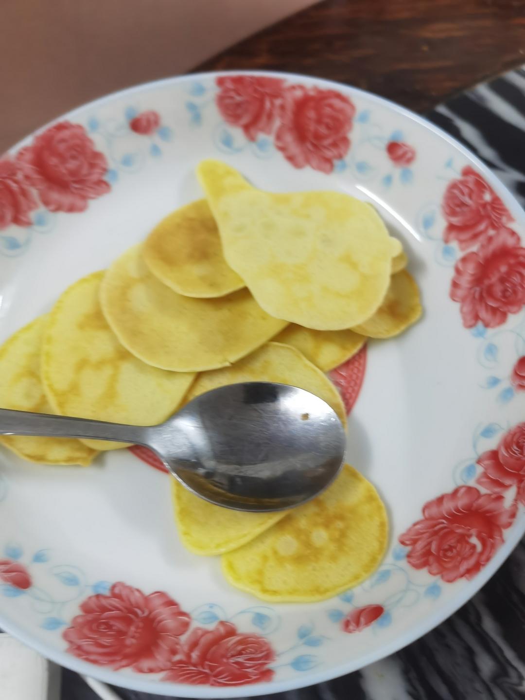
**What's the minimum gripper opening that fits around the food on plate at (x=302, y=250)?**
Roughly 4.8 centimeters

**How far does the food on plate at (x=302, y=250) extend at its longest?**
Roughly 7.8 centimeters

